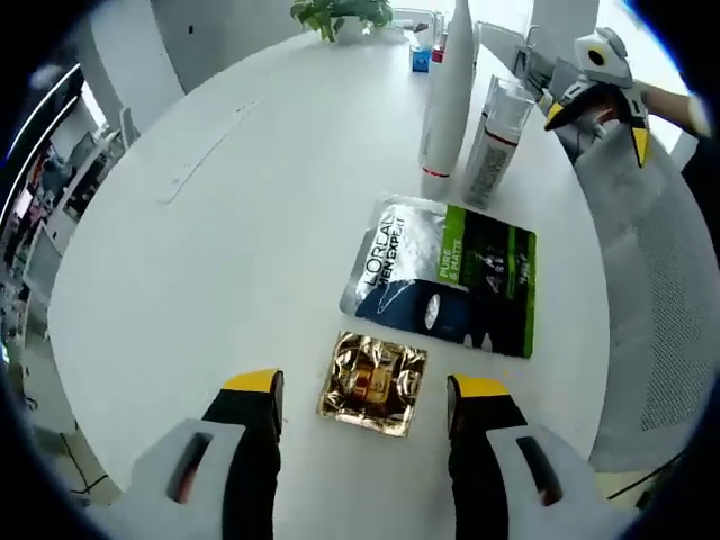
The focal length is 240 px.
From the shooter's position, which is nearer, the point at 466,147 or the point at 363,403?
the point at 363,403

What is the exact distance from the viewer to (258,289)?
0.183 meters

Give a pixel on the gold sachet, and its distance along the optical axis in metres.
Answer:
(374,380), 0.151 metres

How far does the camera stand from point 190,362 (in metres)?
0.155

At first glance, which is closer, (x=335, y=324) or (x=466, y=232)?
(x=335, y=324)

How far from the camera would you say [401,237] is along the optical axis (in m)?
0.195

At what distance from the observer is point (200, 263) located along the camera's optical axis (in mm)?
198

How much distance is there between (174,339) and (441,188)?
0.288 meters

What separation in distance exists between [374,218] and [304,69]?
55.2cm

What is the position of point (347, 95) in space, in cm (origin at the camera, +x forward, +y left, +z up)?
(32.9, 3.0, 30.1)

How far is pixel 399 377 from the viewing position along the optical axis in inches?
5.94

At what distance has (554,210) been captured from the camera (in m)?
0.209

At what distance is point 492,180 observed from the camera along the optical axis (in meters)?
0.173

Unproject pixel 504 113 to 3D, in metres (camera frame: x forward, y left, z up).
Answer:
(0.120, -0.099, 0.111)

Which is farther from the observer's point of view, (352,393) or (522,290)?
(522,290)

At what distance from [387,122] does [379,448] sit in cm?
35.8

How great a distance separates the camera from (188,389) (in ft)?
0.474

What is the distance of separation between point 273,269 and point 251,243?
0.040 m
